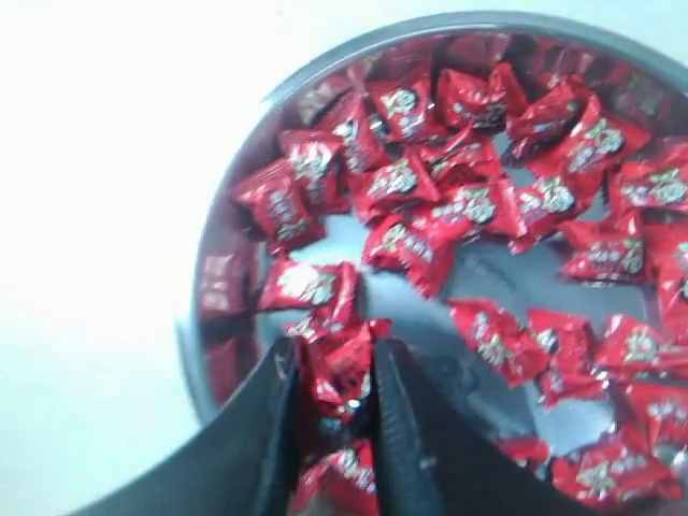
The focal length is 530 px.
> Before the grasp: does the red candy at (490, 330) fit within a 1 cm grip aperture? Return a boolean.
false
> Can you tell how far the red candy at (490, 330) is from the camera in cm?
It's 21.7 cm away.
